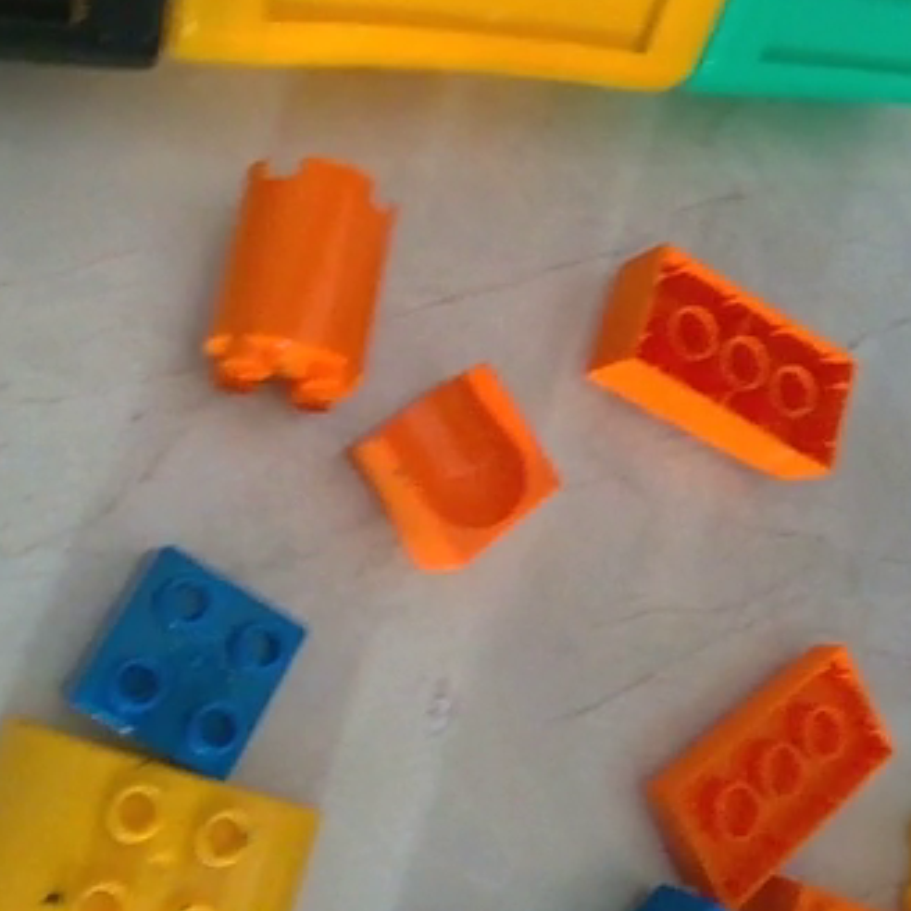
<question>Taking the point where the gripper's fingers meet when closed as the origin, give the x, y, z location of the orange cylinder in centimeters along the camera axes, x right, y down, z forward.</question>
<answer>(-3.0, -5.9, 11.3)</answer>
